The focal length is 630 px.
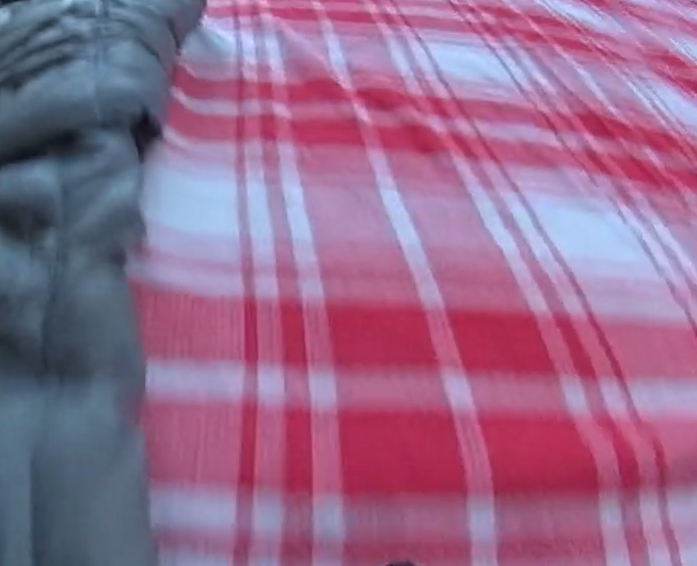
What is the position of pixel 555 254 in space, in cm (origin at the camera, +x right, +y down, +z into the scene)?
(7.4, -1.2, 21.2)

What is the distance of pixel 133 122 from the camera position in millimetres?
220

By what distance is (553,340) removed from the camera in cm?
18.1

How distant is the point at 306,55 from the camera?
1.029 ft

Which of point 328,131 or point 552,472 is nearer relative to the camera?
point 552,472

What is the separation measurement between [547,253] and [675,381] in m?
0.062

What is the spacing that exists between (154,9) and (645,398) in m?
0.266

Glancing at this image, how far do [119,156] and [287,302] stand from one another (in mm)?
80

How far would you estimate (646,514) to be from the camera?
143 mm

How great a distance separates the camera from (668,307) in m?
0.203

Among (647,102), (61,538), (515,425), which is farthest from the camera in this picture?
(647,102)

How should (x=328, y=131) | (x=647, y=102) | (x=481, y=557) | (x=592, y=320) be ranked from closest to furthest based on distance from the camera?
(x=481, y=557) → (x=592, y=320) → (x=328, y=131) → (x=647, y=102)

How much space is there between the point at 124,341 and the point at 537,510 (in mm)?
110

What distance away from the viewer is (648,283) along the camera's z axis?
0.211 metres

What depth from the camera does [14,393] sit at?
5.08 inches

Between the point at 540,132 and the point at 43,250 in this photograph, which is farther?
the point at 540,132

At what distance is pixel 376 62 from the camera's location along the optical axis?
0.315 metres

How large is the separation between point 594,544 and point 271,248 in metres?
0.125

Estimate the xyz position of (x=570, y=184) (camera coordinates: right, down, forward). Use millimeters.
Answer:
(96, -44, 252)

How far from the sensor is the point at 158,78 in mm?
246

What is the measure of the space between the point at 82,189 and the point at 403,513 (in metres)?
0.136

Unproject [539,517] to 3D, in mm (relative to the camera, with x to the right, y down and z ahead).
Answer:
(49, 52, 138)

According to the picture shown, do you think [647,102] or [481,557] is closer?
[481,557]
